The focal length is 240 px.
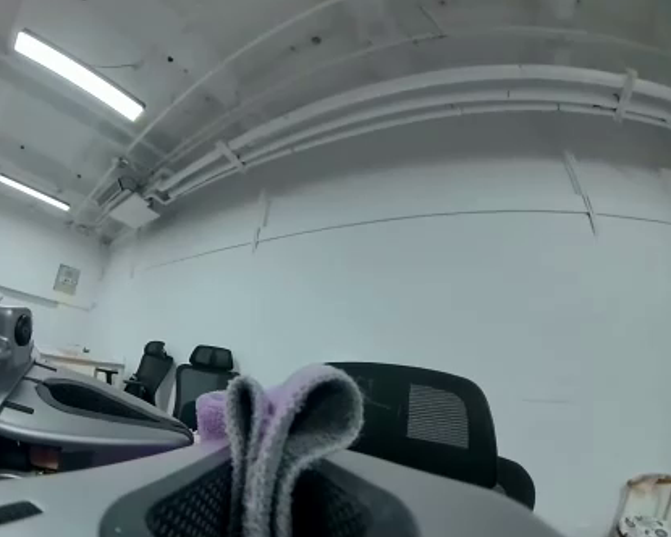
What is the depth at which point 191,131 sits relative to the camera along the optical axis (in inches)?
93.02

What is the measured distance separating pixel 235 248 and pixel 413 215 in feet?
4.973

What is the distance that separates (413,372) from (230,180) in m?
2.906

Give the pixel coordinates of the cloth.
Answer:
(267, 466)

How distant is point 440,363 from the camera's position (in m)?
1.238

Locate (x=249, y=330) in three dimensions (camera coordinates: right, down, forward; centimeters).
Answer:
(-64.2, 46.4, 172.5)

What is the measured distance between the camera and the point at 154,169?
8.055 feet

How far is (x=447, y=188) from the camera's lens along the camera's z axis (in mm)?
1676

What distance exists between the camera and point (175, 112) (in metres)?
2.098

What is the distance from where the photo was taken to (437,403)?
33.8cm

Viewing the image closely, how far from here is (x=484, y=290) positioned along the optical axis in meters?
1.325

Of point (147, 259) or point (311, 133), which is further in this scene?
point (147, 259)

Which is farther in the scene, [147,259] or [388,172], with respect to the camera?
[147,259]

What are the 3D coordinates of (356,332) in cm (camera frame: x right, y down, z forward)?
(13.5, 37.8, 145.9)

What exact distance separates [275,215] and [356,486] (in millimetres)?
2203

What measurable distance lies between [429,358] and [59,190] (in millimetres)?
5216

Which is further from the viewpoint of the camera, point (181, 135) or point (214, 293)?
point (181, 135)

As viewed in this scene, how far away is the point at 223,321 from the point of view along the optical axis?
1.851 metres
